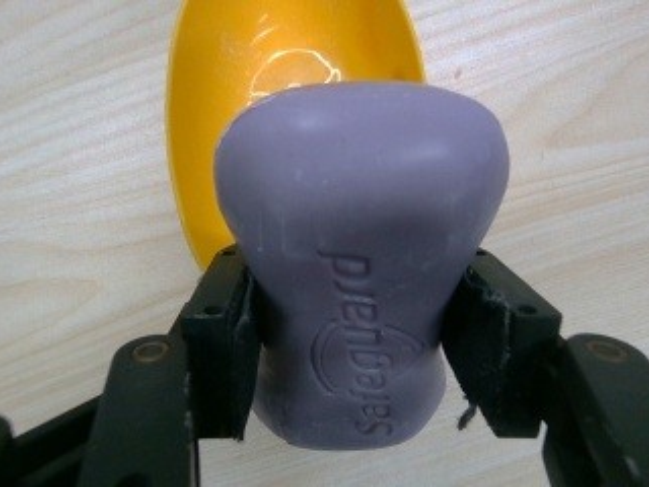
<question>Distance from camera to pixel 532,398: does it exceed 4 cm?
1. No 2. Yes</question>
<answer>2.</answer>
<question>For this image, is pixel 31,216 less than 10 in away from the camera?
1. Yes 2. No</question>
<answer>1.</answer>
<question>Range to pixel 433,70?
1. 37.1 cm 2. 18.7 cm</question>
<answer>2.</answer>
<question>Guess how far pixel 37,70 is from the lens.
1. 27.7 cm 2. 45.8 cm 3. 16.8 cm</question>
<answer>3.</answer>
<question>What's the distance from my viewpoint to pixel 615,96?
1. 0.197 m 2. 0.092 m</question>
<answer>1.</answer>
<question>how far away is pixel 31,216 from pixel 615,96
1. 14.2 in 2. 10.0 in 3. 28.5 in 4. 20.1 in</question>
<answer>2.</answer>
